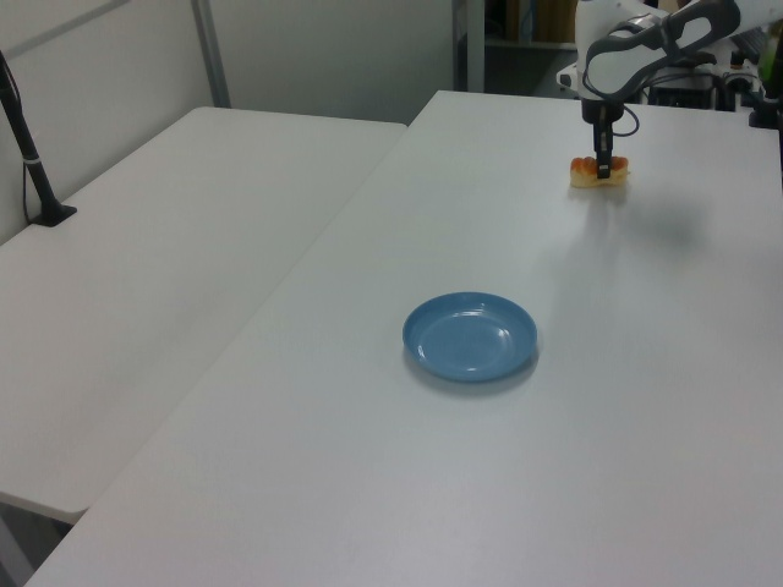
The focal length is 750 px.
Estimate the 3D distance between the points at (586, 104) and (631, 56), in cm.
22.0
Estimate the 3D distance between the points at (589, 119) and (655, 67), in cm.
24.7
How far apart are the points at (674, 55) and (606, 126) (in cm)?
27.1
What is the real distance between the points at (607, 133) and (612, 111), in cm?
4.2
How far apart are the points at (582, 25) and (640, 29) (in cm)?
11.0
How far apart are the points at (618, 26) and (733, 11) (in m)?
0.240
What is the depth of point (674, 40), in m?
1.085
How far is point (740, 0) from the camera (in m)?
1.018
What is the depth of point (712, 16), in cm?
103.7
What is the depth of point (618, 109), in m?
1.352
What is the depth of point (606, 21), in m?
1.233
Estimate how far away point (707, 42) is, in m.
1.062
